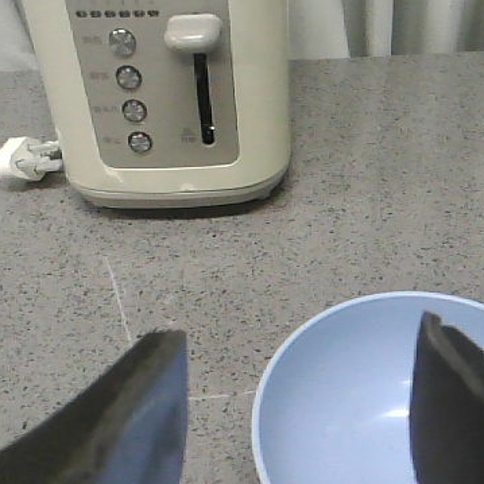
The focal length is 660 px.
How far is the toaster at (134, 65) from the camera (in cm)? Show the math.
Actual size ≈ 13.9 cm
Endpoints: (41, 68), (286, 62)
Size in pixels = √((286 - 41)² + (68 - 62)²) = 245 px
Distance = focal length × actual size / size in pixels = 660 × 13.9 / 245 = 37.4 cm
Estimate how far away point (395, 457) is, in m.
0.290
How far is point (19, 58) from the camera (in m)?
0.626
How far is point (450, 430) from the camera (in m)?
0.099
